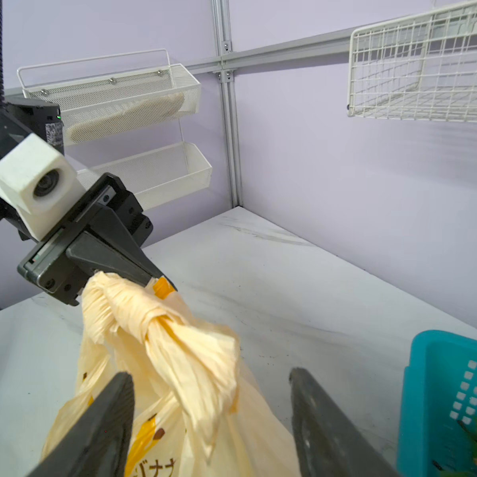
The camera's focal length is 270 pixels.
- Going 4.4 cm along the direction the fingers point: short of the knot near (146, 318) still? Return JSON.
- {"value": false}
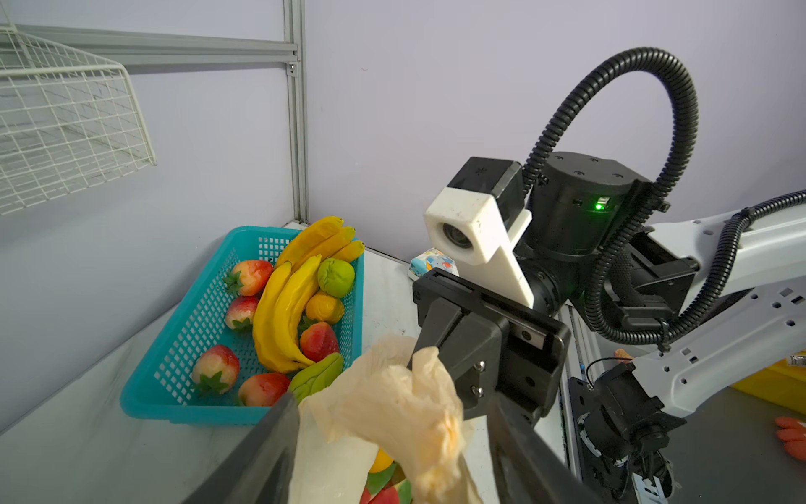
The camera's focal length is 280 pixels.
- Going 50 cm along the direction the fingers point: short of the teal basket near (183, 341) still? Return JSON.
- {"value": false}
